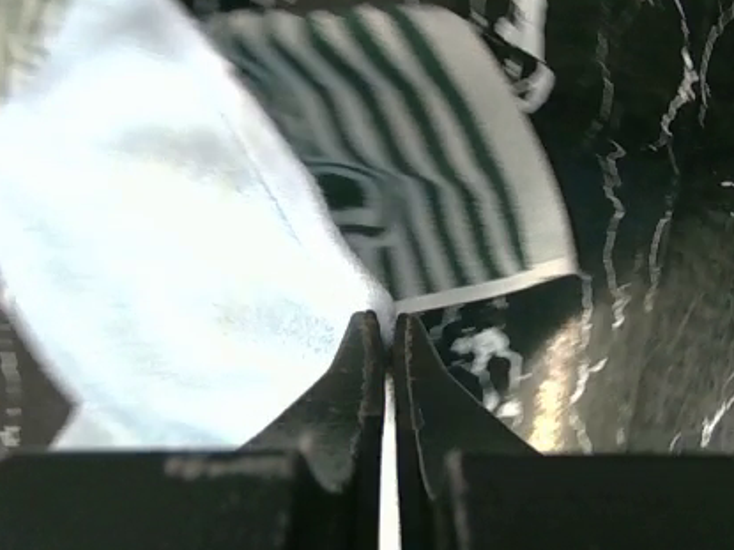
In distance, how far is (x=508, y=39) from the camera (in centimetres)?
26.8

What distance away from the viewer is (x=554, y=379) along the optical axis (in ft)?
0.938

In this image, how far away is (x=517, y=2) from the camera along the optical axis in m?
0.263

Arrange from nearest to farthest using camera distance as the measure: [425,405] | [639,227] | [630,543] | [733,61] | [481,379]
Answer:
[630,543], [425,405], [733,61], [639,227], [481,379]

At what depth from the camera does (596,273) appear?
26.6 cm

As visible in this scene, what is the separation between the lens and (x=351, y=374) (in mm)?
107

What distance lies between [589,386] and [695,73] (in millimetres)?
126

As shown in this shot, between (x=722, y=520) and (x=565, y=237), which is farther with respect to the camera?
(x=565, y=237)

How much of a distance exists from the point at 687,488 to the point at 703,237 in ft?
0.761

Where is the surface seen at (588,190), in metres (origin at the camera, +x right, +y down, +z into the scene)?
(0.085, -0.033, 0.261)

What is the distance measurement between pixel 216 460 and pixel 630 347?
0.254 m

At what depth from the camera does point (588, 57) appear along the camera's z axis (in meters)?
0.250

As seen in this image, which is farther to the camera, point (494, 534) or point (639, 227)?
point (639, 227)

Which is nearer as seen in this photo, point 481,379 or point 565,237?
point 565,237

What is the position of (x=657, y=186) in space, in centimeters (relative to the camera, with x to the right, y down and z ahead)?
(10.5, -3.2, 24.5)

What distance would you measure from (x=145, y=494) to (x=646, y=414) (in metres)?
0.263

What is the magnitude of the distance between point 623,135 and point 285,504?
24.2 centimetres

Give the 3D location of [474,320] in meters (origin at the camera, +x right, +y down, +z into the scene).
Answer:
(0.047, 0.020, 0.303)

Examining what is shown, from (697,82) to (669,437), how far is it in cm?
13.2

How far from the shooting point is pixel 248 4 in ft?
1.133

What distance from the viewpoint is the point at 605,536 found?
3.2cm

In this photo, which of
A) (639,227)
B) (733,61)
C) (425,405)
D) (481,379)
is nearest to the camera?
(425,405)

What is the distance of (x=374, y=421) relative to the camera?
9.0 cm
